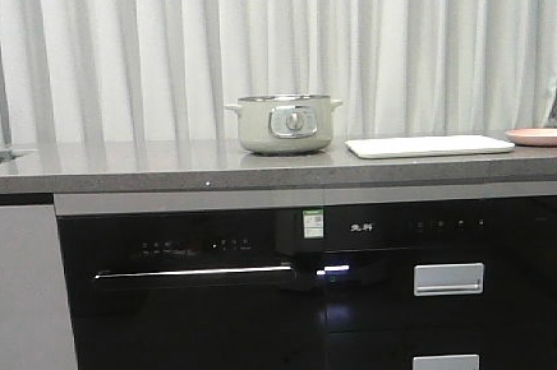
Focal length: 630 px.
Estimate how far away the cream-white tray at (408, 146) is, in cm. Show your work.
Actual size ≈ 39.2 cm
Endpoints: (348, 149), (513, 143)
Size in pixels = √((513 − 348)² + (149 − 143)²) = 165 px
Distance = focal length × actual size / size in pixels = 630 × 39.2 / 165 = 149.7 cm
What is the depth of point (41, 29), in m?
1.89
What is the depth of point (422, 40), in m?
1.94
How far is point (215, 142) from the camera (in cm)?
185.7
